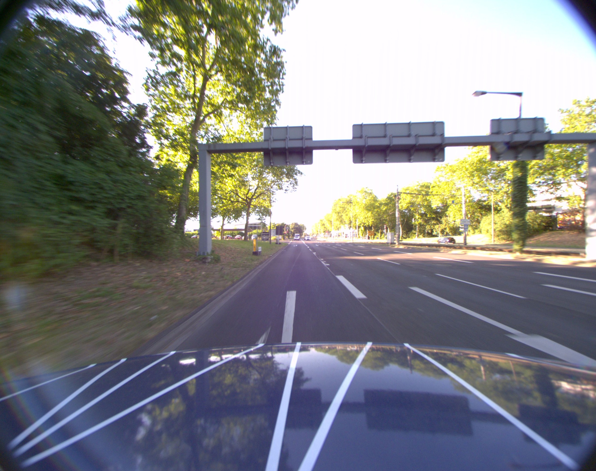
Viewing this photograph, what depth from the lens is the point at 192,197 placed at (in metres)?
25.4

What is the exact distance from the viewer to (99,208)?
6329mm

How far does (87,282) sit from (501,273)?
13022 millimetres

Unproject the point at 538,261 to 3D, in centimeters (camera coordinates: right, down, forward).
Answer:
(1188, 116, 1039)

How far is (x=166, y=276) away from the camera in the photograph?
713 cm

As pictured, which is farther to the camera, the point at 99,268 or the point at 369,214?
the point at 369,214

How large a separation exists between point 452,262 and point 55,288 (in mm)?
14497

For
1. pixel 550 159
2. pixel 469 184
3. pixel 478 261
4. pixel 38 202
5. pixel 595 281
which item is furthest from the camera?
pixel 469 184

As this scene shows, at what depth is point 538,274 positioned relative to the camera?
7.41 metres

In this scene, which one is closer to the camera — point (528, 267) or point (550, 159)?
point (528, 267)

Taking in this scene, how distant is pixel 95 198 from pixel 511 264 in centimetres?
1631

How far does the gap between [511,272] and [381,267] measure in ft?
14.9

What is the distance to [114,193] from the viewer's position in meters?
6.60

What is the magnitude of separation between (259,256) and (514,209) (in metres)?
16.6

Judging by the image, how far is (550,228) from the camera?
35330mm

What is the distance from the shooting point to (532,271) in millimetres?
8039

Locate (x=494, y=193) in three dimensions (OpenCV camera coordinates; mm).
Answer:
(36691, -8219, 39225)

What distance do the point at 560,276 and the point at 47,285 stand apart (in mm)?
14320

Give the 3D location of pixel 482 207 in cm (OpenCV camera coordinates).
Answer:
(4312, -715, 4916)

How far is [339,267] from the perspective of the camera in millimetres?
9938

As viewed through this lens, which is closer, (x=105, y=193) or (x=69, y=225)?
(x=69, y=225)

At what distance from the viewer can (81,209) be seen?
611 cm

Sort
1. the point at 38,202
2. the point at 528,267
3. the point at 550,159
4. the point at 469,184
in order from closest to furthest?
the point at 38,202 → the point at 528,267 → the point at 550,159 → the point at 469,184
